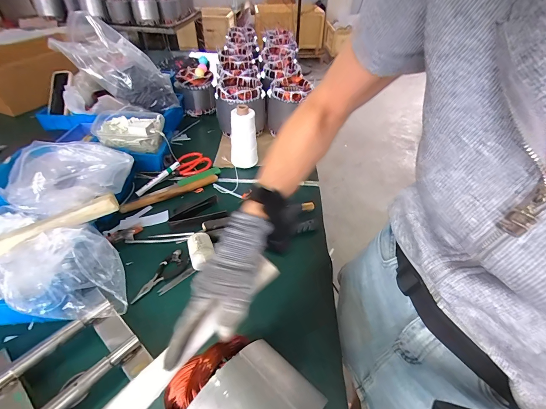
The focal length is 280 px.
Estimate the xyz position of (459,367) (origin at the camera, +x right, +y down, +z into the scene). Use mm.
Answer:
(208, 182, 318)

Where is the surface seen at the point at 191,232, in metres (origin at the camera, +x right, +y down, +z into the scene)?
(-0.181, 0.063, 0.635)

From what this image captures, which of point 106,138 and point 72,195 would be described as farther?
point 106,138

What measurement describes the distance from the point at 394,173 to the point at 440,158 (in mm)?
2023

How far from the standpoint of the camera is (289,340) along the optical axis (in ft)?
1.504

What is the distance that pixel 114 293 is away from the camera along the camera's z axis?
0.466m

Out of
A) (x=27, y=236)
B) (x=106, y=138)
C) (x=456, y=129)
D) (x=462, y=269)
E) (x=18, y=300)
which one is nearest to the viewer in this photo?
(x=456, y=129)

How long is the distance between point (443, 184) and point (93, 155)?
657mm

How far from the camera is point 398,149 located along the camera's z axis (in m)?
2.173

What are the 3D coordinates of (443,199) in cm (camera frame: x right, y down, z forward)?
(13.6, -0.4, 22.6)

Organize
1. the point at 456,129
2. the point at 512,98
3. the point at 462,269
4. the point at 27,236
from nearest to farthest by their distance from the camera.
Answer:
the point at 512,98 < the point at 456,129 < the point at 462,269 < the point at 27,236

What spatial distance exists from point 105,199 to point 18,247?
150 mm

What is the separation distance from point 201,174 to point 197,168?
0.039 metres

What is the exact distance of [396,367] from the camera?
0.414 metres

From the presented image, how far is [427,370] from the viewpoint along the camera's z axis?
36.5 cm

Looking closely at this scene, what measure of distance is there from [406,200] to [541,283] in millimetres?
163

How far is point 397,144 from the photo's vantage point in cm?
222.8

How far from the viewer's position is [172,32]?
1.809 m

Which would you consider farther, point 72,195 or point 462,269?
point 72,195

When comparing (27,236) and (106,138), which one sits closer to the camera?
(27,236)

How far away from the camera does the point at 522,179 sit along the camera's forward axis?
0.178 metres

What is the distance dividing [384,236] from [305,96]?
1.811ft

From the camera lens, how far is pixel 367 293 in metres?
0.468
